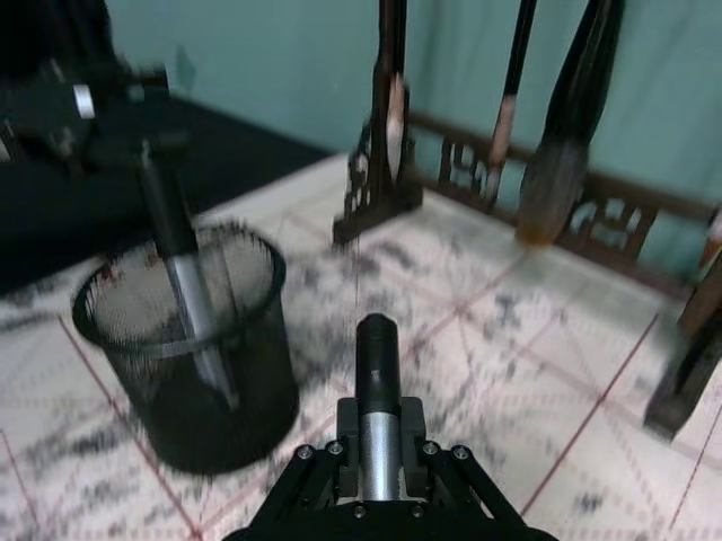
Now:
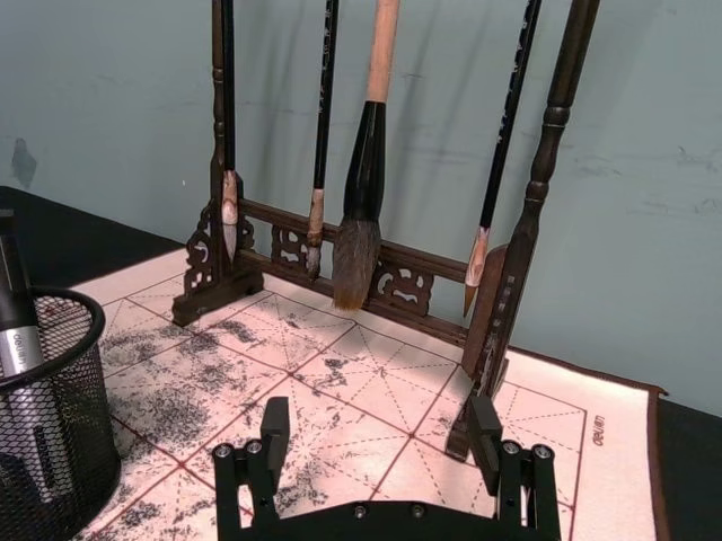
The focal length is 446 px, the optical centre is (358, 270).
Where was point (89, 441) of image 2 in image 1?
[276, 381]
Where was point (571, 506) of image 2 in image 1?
out of view
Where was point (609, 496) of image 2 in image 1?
out of view
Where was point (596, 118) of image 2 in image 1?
out of view
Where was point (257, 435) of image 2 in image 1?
[427, 378]
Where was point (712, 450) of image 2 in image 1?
out of view
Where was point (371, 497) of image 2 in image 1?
[555, 467]
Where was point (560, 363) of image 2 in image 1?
out of view
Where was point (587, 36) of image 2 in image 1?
out of view
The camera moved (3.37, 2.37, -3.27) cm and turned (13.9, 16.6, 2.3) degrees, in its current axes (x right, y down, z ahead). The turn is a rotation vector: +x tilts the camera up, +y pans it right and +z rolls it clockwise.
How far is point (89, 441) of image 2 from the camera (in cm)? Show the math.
Match in image 1: (276, 381)
Lens distortion: small
With the camera's turn undone = (276, 381) rotated by (-13.9, -16.6, -2.3) degrees = (121, 534)
Shift in y = 534 - 441 = 93 px
Pixels from centre = 534 - 270 = 264 px
Depth = (focal length * move down - pixels from centre * move ahead) / shift = (446 * 2.37 - 264 * (-3.27)) / 93 = (1057.02 - (-863.28)) / 93 = 1920.3 / 93 = 20.6 cm
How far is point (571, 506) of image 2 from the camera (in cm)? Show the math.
Match in image 1: out of view, so can't triangulate
Depth by eye: about 24.8 cm
